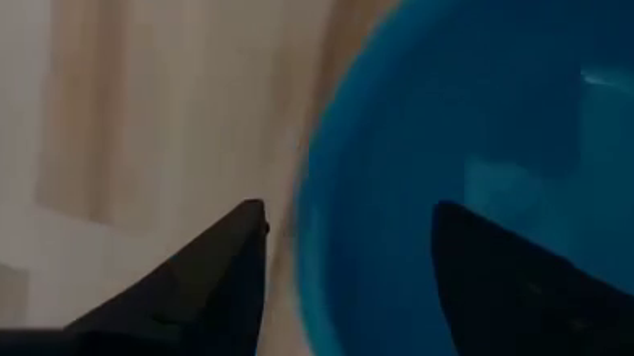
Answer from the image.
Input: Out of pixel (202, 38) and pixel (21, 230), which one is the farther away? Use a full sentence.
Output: Of the two, pixel (202, 38) and pixel (21, 230), the farther is pixel (21, 230).
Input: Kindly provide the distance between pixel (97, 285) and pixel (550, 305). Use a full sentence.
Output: Going straight from pixel (97, 285) to pixel (550, 305) covers 7 inches.
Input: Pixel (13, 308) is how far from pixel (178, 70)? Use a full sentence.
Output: The Euclidean distance from pixel (178, 70) to pixel (13, 308) measures 5 inches.
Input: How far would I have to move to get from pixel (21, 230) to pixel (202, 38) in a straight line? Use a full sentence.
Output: Pixel (21, 230) and pixel (202, 38) are 4 inches apart.
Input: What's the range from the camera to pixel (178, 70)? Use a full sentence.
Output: Pixel (178, 70) lies at roughly 7 inches from the camera.
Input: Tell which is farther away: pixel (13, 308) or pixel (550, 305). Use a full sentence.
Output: Of pixel (13, 308) and pixel (550, 305), the more distant from the viewpoint is pixel (13, 308).
